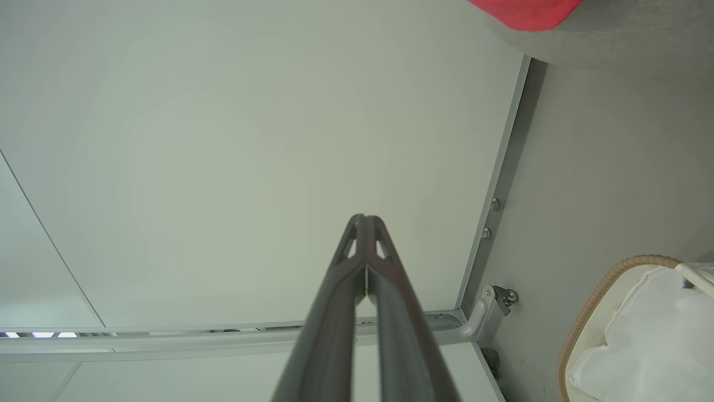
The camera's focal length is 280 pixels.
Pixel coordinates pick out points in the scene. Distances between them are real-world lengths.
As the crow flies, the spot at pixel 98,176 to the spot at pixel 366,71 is 642 millimeters.
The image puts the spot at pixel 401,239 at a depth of 776 millimeters.
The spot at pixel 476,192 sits 728 millimeters from the camera.
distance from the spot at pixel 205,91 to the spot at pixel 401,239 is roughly 590 millimeters
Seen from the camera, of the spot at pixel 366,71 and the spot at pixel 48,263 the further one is the spot at pixel 48,263.
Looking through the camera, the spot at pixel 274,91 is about 564 millimeters away.
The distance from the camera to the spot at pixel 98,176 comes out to 604 millimeters.
